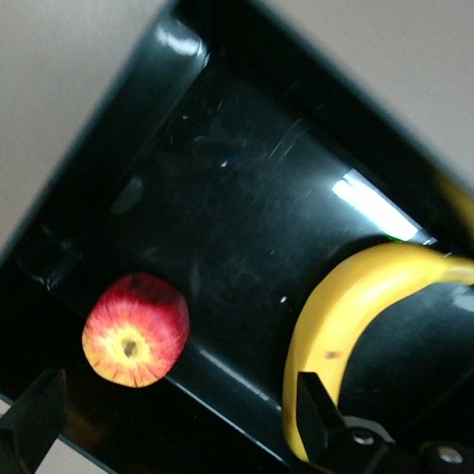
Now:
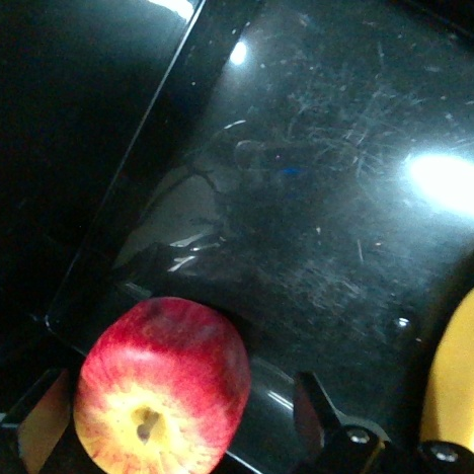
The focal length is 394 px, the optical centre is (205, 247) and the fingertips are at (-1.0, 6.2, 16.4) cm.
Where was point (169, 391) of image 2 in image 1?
[147, 327]
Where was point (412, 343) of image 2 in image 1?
[286, 312]
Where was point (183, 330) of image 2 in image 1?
[154, 293]
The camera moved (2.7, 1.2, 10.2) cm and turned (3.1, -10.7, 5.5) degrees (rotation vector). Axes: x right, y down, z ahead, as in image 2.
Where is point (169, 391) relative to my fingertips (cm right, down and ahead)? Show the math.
In image 1: (147, 327)
Lens distortion: small
Without the rotation = (147, 327) rotated by (-3.1, 10.7, -5.5) degrees = (230, 350)
Shift in x = 230 − 169 = 61 px
Pixels from centre = 230 − 205 = 25 px
Depth = (focal length × move right − pixels from centre × move ahead) ÷ shift = (394 × 2.7 − 25 × 10.2) ÷ 61 = (1063.8 − 255) ÷ 61 = 808.8 ÷ 61 = 13.3 cm
Right of the camera = (x − centre x) × depth ÷ focal length = (169 − 205) × 13.3 ÷ 394 = -1.2 cm
Down from the camera = (y − centre y) × depth ÷ focal length = (391 − 247) × 13.3 ÷ 394 = 4.9 cm
From the fingertips = (right, down, depth) − fingertips = (-1.2, 4.9, 13.3) − (-1.0, 6.2, 16.4) = (-0.2, -1.3, -3.1) cm
Between the fingers? maybe
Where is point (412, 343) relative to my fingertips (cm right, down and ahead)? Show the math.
In image 1: (286, 312)
Lens distortion: small
Without the rotation = (286, 312) rotated by (-3.1, 10.7, -5.5) degrees = (375, 326)
Shift in x = 375 − 412 = -37 px
Pixels from centre = 375 − 205 = 170 px
Depth = (focal length × move right − pixels from centre × move ahead) ÷ shift = (394 × 2.7 − 170 × 10.2) ÷ (-37) = (1063.8 − 1734) ÷ (-37) = -670.2 ÷ (-37) = 18.1 cm
Right of the camera = (x − centre x) × depth ÷ focal length = (412 − 205) × 18.1 ÷ 394 = 9.5 cm
Down from the camera = (y − centre y) × depth ÷ focal length = (343 − 247) × 18.1 ÷ 394 = 4.4 cm
From the fingertips = (right, down, depth) − fingertips = (9.5, 4.4, 18.1) − (-1.0, 6.2, 16.4) = (10.5, -1.8, 1.7) cm
Between the fingers? no
